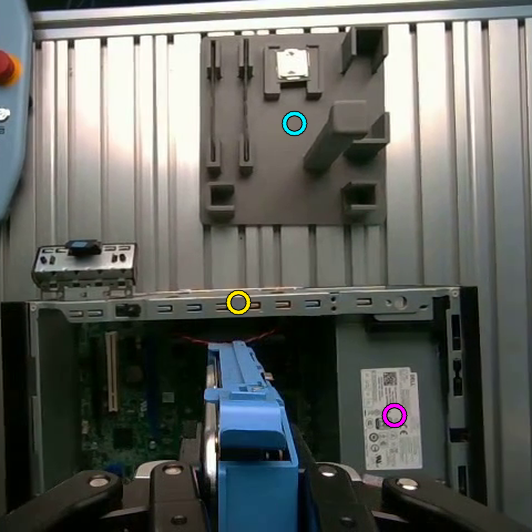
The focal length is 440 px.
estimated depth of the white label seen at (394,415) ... 33.3 centimetres
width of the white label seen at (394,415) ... 4.3 centimetres
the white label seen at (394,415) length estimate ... 7.7 centimetres
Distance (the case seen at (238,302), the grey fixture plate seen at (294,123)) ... 26.3 centimetres
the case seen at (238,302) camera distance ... 32.7 centimetres
